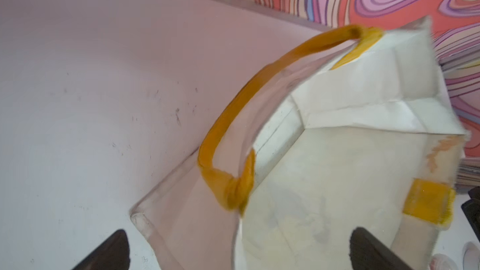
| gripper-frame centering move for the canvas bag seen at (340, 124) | right by 15.5 cm, down by 7.0 cm |
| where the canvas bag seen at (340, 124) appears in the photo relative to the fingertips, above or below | above |
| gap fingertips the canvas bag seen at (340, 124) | 28.5 cm |
